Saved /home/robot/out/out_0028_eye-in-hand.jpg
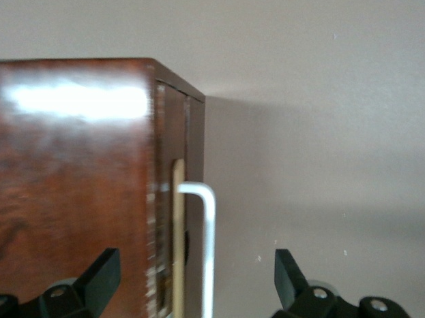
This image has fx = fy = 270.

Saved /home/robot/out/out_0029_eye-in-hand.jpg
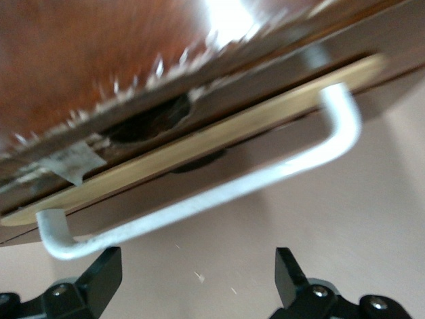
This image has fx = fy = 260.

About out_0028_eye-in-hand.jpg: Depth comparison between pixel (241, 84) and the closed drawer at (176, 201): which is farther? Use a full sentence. As for pixel (241, 84) and the closed drawer at (176, 201), the farther away is pixel (241, 84).
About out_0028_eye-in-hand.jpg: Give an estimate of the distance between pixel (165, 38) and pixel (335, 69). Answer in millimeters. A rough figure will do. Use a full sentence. Measured point to point, pixel (165, 38) and pixel (335, 69) are 231 mm apart.
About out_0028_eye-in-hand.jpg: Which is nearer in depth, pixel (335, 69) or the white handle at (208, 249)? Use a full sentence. Comparing how far pixel (335, 69) and the white handle at (208, 249) are from the camera, the nearer is the white handle at (208, 249).
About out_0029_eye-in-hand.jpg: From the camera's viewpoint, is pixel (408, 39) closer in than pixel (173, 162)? Yes
